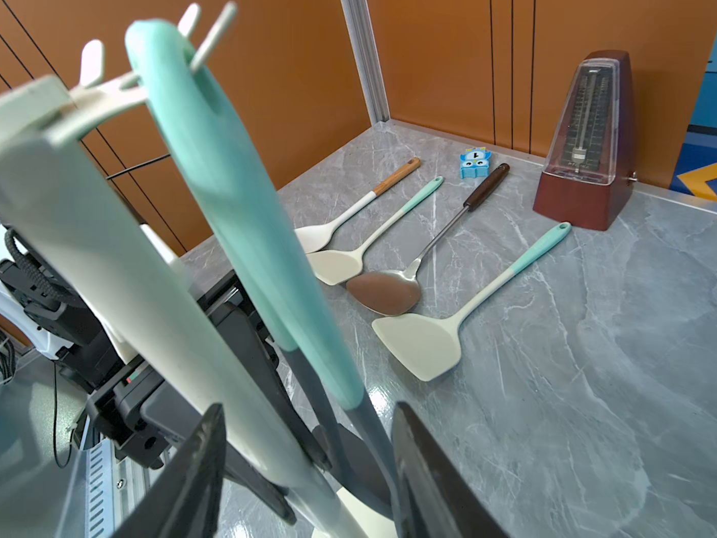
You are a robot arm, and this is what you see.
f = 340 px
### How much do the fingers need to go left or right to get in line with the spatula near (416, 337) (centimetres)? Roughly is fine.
13 cm to the right to line up with the spatula near (416, 337).

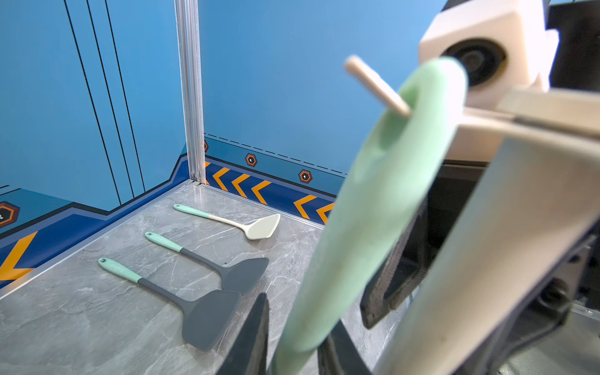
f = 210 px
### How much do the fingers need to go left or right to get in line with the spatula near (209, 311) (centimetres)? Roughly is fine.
15 cm to the left to line up with the spatula near (209, 311).

